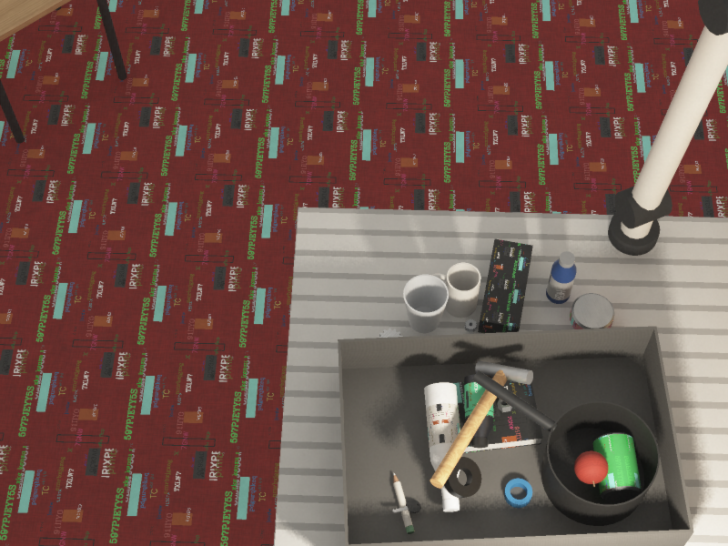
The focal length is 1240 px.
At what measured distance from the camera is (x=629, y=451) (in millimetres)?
2261

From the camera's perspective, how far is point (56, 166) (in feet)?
12.358

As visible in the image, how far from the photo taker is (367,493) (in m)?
2.301

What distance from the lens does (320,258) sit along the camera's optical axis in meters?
2.558

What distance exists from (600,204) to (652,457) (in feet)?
5.051

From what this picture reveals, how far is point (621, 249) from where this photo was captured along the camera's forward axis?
100.32 inches

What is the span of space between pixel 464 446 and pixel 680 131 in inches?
26.53

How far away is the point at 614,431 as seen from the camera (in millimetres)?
2344

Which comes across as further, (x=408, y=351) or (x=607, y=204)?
(x=607, y=204)

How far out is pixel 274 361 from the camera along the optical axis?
3434 millimetres

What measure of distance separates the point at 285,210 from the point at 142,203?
42.7 cm

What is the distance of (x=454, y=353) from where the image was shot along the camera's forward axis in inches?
94.16

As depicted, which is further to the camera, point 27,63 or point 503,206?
point 27,63

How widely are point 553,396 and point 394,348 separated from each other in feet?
1.060

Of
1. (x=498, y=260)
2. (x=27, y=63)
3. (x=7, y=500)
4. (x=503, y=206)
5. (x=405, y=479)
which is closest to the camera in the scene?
(x=405, y=479)

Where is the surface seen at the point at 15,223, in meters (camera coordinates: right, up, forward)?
(-1.026, 0.146, 3.666)

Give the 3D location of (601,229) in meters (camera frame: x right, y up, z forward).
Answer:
(0.495, 0.090, 2.588)

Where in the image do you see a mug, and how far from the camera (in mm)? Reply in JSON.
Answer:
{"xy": [461, 288], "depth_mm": 2513}

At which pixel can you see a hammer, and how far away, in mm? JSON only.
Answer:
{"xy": [478, 416], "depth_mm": 2255}
